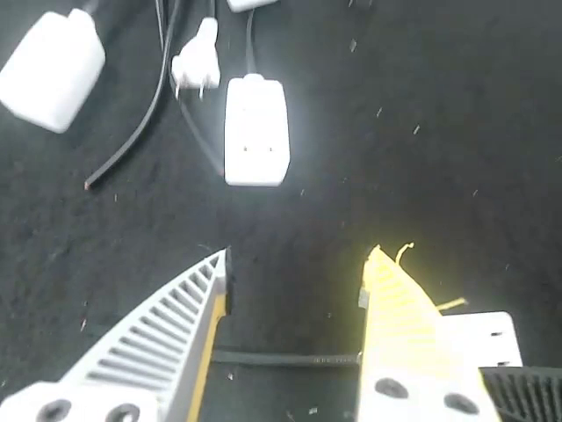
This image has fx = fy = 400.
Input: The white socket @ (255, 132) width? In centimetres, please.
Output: Roughly 3 cm.
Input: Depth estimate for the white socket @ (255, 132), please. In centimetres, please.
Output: Roughly 19 cm.
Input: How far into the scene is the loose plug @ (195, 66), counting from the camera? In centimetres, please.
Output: Roughly 21 cm.
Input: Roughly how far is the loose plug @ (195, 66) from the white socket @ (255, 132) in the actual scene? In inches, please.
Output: Roughly 2 in.
